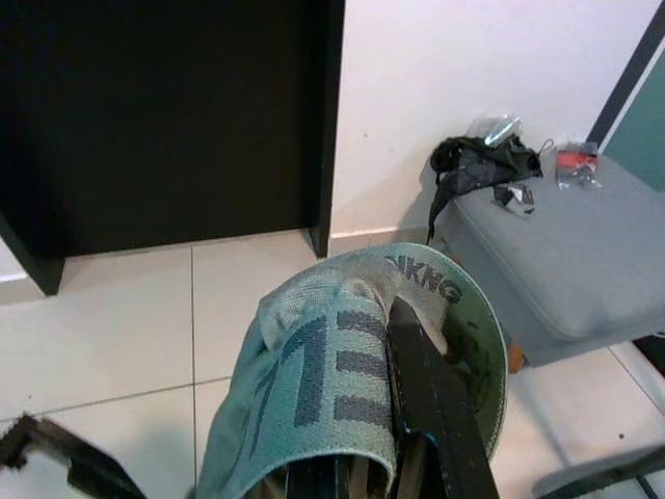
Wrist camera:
<question>How far away from the viewer does the surface at (x=500, y=396) sit? (in inches)</question>
<answer>4.6</answer>
<question>The surface at (x=346, y=426) is how far from the camera? (in inches)</question>
<answer>2.4</answer>
<question>distance camera the surface at (x=597, y=452)
(in inches)</question>
<answer>35.3</answer>
<question>Is the surface at (x=586, y=395) nearer to the point the photo was taken from than the surface at (x=379, y=229)?</question>
<answer>Yes.</answer>
